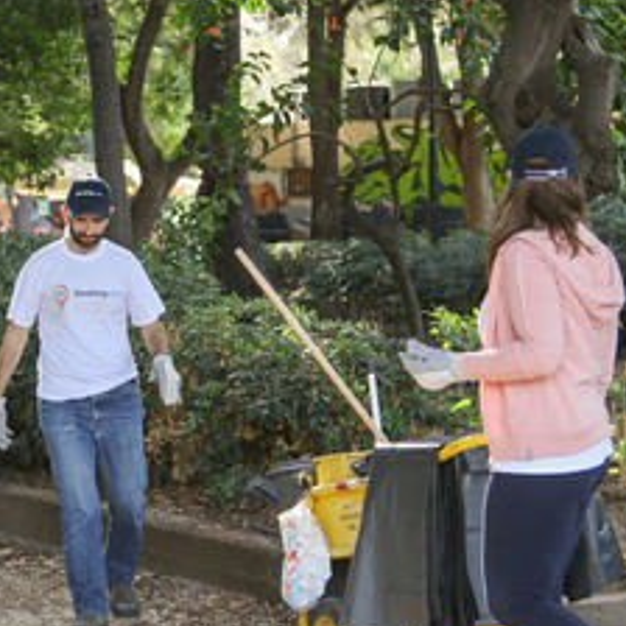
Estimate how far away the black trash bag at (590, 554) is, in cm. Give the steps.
Endpoints: (602, 495), (568, 600)
Actual size ≈ 34.3 cm
Size in the image = √((602 - 568)² + (600 - 495)²) = 110 px
Focal length ≈ 1770 px
Depth = focal length · actual size / size in the image = 1770 · 34.3 / 110 = 551.9 cm
